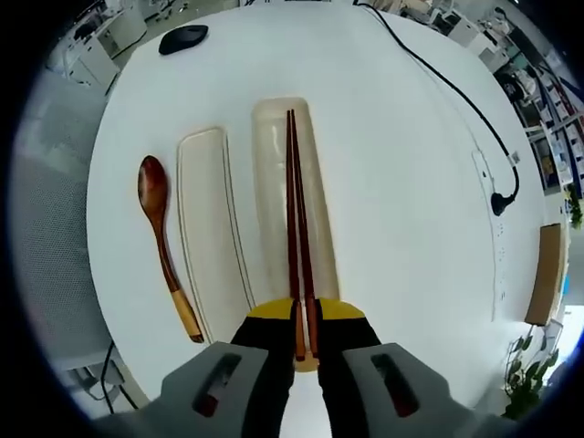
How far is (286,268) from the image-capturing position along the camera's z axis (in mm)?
151

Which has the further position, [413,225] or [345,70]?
[345,70]

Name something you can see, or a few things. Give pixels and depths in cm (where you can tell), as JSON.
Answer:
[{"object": "open case tray", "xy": [272, 201], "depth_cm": 15.7}, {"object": "wooden spoon", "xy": [162, 242], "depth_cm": 14.5}, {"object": "white table", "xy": [401, 192], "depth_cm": 17.8}, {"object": "black mouse", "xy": [182, 38]}, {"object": "black cable", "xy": [464, 97]}, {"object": "chopsticks", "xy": [291, 219], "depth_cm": 15.6}]

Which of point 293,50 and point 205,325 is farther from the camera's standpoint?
point 293,50

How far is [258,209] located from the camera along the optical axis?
0.161 metres

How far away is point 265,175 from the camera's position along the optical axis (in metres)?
0.162

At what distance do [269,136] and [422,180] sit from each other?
0.169 m

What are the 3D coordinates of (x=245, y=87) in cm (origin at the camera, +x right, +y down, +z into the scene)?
(-6.5, -14.5, 18.1)

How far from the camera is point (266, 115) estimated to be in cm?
17.4

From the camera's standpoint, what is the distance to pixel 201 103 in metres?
0.174

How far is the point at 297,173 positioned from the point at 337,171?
0.039 metres

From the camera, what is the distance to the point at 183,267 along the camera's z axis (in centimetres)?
14.7

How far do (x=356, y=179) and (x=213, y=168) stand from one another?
0.441 feet

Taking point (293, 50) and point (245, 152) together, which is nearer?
point (245, 152)

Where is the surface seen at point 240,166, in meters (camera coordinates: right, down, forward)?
(-0.055, -0.043, 0.166)

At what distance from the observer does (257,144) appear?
16.9 cm

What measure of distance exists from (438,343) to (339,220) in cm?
21.5

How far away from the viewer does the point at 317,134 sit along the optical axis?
17.8 centimetres
